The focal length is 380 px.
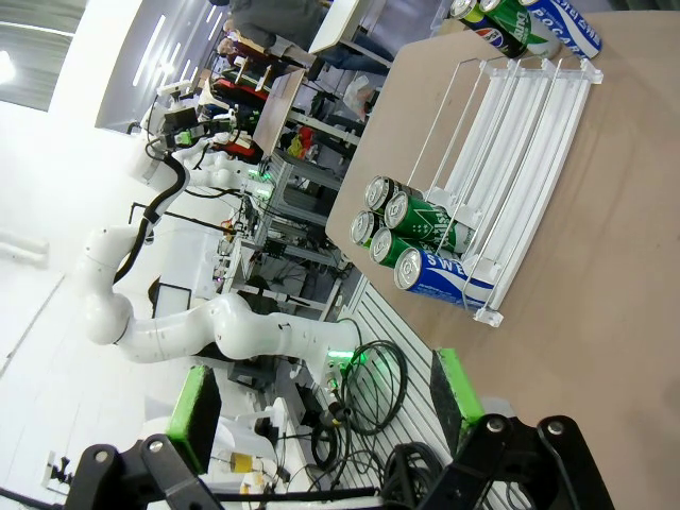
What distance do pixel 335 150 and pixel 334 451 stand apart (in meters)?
3.147

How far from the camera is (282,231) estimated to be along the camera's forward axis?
2970 mm

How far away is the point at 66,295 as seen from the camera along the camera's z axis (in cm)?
318.0

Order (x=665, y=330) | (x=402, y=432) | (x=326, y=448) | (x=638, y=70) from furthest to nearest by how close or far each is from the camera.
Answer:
(x=326, y=448), (x=402, y=432), (x=638, y=70), (x=665, y=330)

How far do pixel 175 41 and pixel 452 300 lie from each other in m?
5.260

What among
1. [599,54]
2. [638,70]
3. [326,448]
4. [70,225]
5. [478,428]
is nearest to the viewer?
[478,428]

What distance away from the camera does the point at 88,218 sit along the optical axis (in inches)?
139.03

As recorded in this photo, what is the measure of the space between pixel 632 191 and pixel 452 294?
0.254 m

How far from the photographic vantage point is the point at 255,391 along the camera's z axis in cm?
350.8

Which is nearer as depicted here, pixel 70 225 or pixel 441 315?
pixel 441 315

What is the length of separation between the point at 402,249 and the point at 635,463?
39.0 cm

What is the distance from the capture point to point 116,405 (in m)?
2.366

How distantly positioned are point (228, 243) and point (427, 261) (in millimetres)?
2656

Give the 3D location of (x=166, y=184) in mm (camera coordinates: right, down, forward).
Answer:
(-410, -192, 829)

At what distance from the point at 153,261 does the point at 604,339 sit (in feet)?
12.159

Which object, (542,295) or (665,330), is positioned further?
(542,295)

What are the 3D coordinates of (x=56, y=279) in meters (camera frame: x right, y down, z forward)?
(-3.031, 0.147, 3.332)

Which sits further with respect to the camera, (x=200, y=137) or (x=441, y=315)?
(x=200, y=137)

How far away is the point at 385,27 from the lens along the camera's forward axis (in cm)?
369.6

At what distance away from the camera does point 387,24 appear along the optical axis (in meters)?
3.644

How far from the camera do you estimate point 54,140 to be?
3247 millimetres

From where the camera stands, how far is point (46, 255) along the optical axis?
131.93 inches

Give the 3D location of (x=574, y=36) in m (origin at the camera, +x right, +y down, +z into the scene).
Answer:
(0.307, -0.303, 0.378)
